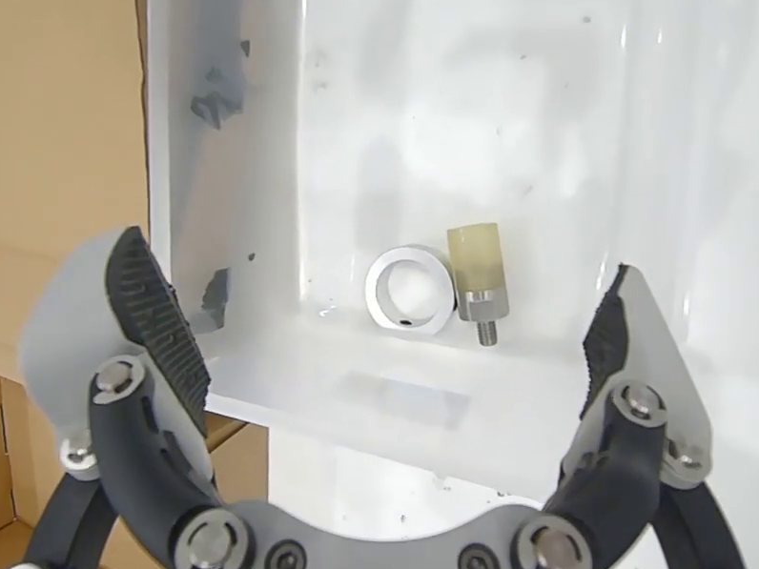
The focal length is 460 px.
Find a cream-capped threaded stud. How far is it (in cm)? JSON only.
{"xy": [477, 284], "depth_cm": 21.9}
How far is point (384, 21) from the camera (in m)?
0.241
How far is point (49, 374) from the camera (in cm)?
7.8
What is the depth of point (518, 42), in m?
0.218
